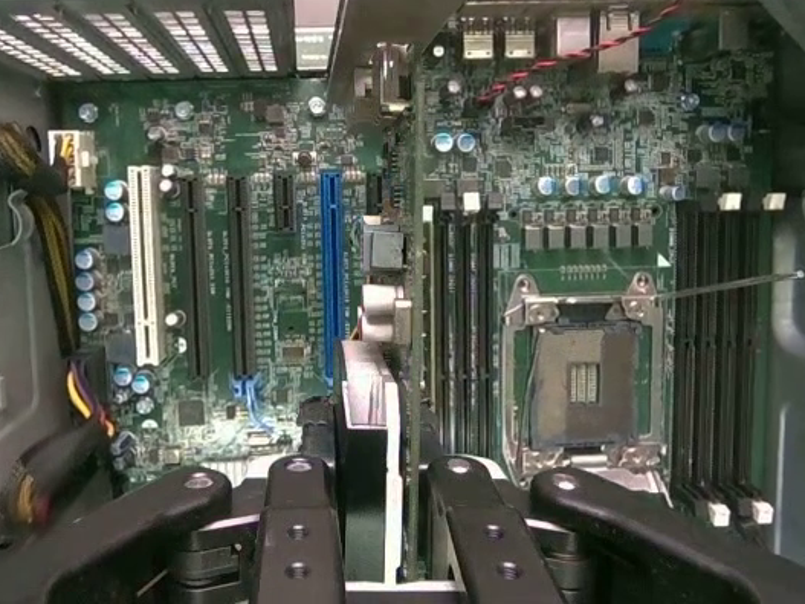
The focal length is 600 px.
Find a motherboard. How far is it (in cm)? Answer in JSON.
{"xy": [219, 282], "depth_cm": 27.0}
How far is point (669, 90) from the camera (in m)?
0.273
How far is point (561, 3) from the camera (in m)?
0.235
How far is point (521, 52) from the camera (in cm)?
25.3
